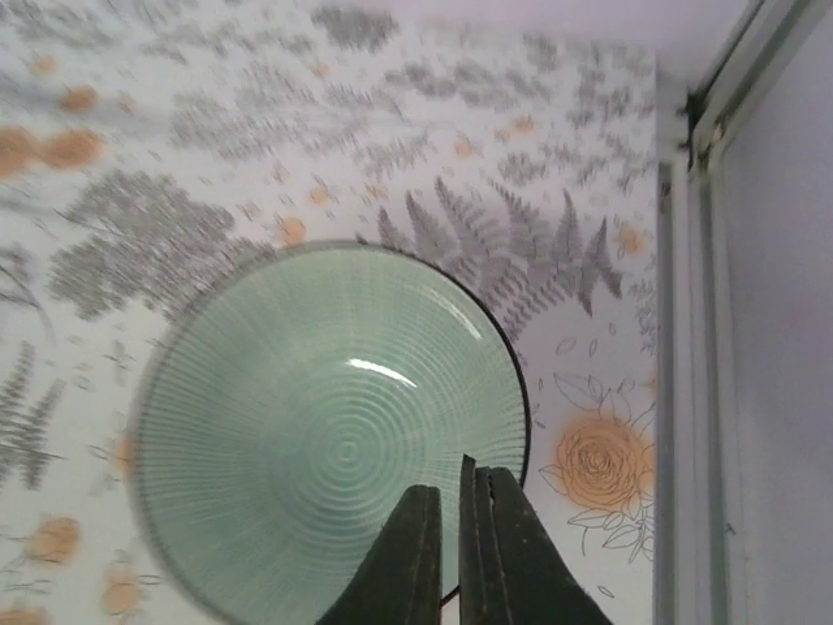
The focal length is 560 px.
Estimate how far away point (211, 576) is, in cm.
14.5
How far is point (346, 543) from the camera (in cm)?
17.4
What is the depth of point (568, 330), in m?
0.28
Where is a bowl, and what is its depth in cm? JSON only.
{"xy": [331, 380], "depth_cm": 18.5}
